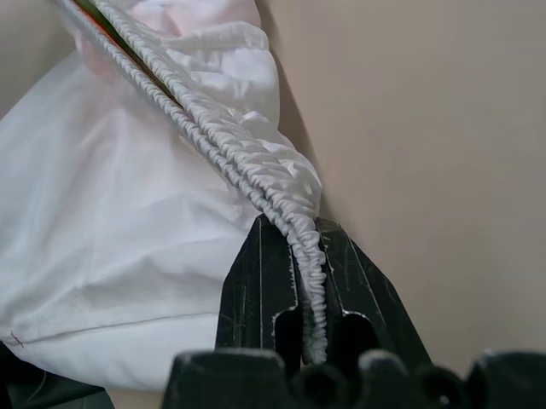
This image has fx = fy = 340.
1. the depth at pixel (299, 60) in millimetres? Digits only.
209
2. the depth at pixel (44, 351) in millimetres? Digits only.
150
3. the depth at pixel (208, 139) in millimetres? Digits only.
84
